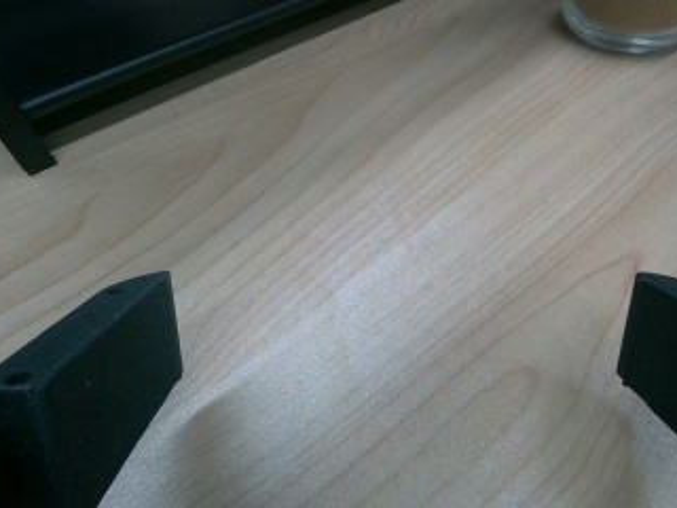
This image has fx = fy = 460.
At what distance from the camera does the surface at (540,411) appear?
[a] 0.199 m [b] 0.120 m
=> [b]
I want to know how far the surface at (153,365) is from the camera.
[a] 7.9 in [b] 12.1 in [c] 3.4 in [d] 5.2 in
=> [c]
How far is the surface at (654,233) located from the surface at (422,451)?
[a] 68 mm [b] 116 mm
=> [b]
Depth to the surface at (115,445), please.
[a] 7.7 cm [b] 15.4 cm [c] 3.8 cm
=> [a]
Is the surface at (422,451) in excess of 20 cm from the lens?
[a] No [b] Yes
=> [a]
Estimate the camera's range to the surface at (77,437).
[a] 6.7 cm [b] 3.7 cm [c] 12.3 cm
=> [a]
